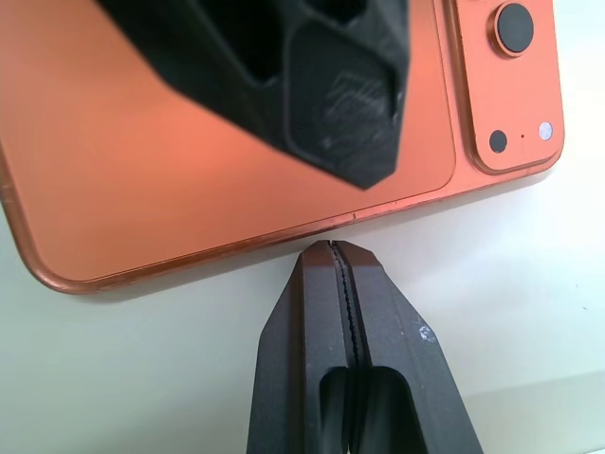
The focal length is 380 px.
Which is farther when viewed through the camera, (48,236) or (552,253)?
(552,253)

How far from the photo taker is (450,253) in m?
0.112

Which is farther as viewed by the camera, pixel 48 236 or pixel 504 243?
pixel 504 243

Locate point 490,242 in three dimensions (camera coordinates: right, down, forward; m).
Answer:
(0.058, 0.005, 0.115)

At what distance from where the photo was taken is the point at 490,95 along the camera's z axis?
0.105 meters

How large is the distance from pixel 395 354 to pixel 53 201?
0.078 m

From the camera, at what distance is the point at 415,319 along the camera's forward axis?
0.221ft

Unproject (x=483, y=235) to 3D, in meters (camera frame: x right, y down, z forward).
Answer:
(0.055, 0.003, 0.114)

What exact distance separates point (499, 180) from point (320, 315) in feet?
0.251

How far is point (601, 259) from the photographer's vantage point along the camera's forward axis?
0.404 feet

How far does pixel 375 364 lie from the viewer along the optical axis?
0.190ft

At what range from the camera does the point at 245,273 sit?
0.316ft

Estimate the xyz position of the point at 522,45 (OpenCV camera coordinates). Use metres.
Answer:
(0.062, -0.052, 0.105)

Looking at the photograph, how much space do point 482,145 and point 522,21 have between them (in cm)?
3.7

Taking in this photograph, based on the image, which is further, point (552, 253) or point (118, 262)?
point (552, 253)

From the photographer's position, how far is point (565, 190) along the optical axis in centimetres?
12.5

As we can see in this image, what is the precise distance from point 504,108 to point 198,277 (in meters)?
0.097

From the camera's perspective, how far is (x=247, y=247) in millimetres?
92

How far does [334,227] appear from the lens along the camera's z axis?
96mm

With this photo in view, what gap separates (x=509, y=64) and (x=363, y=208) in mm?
61

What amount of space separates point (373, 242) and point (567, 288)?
0.226ft
